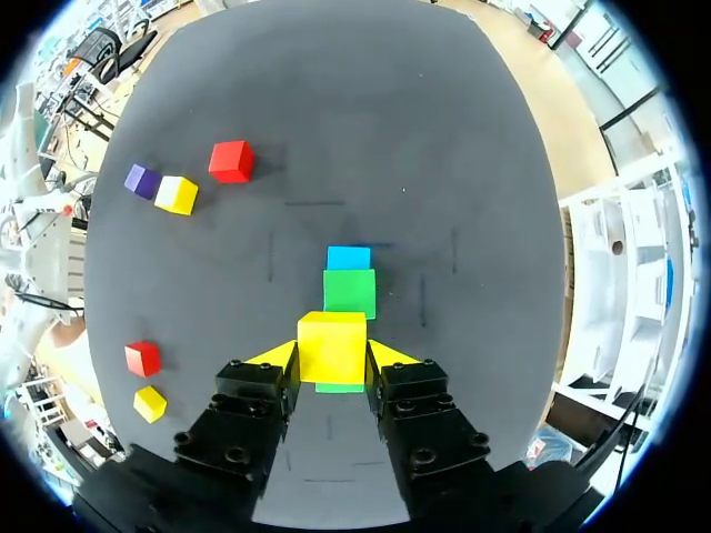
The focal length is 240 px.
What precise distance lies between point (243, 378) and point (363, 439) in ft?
0.61

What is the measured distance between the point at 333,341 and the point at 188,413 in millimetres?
233

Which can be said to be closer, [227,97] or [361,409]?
[361,409]

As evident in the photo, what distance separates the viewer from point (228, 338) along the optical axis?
0.620 ft

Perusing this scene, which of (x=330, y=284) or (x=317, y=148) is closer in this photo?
(x=330, y=284)

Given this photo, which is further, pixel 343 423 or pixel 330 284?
pixel 343 423

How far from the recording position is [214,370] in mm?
187

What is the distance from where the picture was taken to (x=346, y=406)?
7.28 inches

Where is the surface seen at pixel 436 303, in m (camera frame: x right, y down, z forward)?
(0.084, 0.040, 0.193)

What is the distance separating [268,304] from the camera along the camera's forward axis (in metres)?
0.19

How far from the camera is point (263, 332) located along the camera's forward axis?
0.623 ft

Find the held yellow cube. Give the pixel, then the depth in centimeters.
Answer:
[330,342], 10.4 centimeters

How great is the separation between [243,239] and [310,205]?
6.6 cm

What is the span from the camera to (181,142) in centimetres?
20.4

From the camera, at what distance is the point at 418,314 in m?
0.19

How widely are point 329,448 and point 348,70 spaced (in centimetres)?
41.5

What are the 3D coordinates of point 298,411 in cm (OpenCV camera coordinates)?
(-4.0, 14.3, 18.5)

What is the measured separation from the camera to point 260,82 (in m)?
0.21
